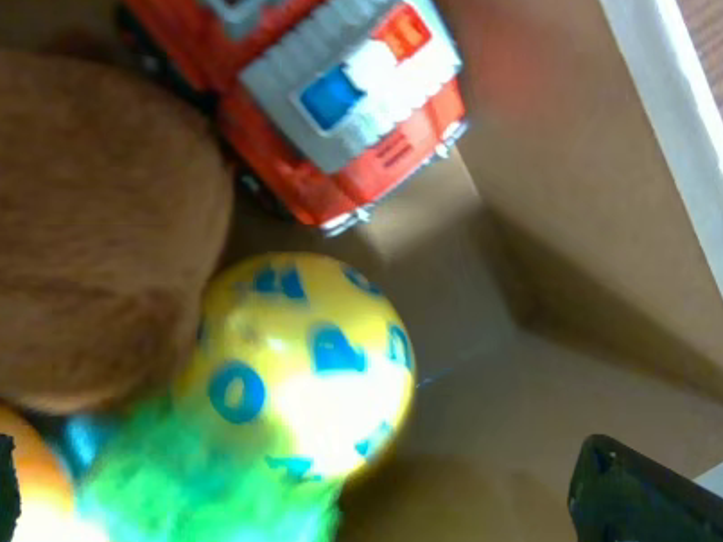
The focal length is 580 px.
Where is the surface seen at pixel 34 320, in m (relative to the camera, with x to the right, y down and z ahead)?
(-0.058, 0.009, 0.098)

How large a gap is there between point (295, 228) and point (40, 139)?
0.10m

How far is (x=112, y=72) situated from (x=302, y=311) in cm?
6.4

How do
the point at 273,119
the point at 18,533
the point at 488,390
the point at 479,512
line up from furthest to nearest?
the point at 488,390 > the point at 479,512 > the point at 273,119 > the point at 18,533

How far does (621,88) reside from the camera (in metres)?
0.11

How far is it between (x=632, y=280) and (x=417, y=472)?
0.08 meters

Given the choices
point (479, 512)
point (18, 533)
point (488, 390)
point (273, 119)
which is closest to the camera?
point (18, 533)

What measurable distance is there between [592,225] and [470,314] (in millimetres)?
70

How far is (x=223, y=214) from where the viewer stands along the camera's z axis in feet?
0.40

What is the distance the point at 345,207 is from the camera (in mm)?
136

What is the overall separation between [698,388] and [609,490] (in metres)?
0.07

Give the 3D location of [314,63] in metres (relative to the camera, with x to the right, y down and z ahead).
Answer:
(-0.009, -0.040, 0.111)

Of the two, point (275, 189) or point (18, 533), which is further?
point (275, 189)

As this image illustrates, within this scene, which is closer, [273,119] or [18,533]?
[18,533]

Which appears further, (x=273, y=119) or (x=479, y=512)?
(x=479, y=512)

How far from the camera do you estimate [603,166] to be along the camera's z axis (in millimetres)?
129

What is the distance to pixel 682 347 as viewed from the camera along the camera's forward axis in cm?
14.2

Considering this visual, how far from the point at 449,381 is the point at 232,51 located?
0.454 ft

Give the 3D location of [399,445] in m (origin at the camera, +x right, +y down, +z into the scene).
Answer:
(0.011, 0.056, 0.189)

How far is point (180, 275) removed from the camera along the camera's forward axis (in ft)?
0.37

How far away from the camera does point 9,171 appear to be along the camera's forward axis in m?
0.09

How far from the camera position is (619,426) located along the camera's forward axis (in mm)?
151

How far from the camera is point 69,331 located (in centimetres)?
10.1
